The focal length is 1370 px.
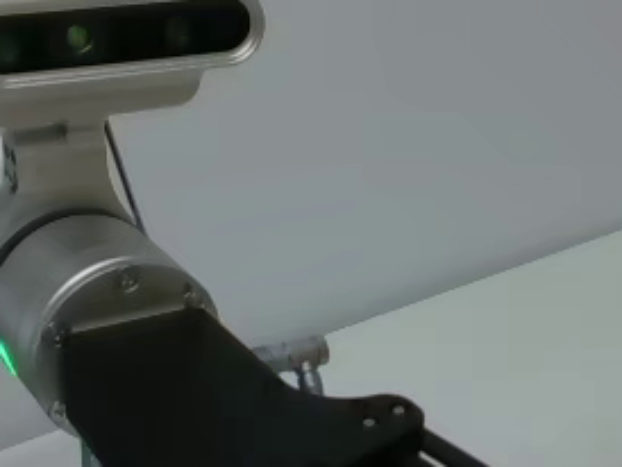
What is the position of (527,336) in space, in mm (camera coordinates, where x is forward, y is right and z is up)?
(744, 118, -56)

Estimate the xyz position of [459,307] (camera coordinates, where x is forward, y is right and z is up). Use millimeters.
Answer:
(826, 90, -45)

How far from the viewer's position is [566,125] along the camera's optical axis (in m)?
0.87

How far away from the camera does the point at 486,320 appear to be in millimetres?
789

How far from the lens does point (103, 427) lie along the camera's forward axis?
0.34 meters

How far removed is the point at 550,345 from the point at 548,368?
3.0 centimetres

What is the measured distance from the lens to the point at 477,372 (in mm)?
712

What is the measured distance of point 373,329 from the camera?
2.720ft

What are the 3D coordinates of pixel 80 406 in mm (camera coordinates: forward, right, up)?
(354, -59, -44)

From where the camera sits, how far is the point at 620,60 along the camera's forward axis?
2.857 feet

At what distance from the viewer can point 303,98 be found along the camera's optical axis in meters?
0.83

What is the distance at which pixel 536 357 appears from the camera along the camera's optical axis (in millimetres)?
710

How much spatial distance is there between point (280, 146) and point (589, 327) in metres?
0.22

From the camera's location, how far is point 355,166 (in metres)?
0.84

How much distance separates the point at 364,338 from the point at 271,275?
0.07 m
